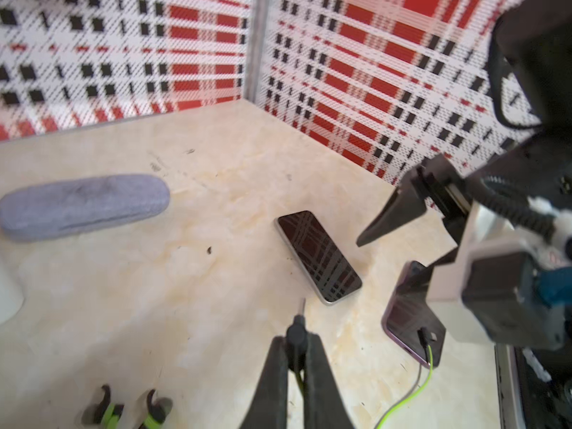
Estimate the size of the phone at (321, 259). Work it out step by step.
True span ≈ 14.4 cm
Edge pixels: (292, 214), (345, 296)
Apparent span = √((345 − 292)² + (296 − 214)²) = 98 px
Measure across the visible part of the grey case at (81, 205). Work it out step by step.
True span ≈ 5.8 cm
Edge pixels: (77, 179), (86, 231)
Apparent span = √((86 − 77)² + (231 − 179)²) = 53 px
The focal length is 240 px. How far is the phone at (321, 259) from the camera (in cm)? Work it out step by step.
Depth = focal length × true span ÷ apparent span = 240 × 14.4 ÷ 98 = 35.3 cm
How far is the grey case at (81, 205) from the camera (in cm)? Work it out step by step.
Depth = focal length × true span ÷ apparent span = 240 × 5.8 ÷ 53 = 26.3 cm
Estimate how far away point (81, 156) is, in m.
0.37
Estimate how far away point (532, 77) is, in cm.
13.9
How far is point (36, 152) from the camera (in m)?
0.36
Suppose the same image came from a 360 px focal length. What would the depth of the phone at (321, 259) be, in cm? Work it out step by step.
Depth = focal length × true span ÷ apparent span = 360 × 14.4 ÷ 98 = 52.9 cm
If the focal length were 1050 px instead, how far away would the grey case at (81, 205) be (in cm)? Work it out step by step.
Depth = focal length × true span ÷ apparent span = 1050 × 5.8 ÷ 53 = 114.9 cm
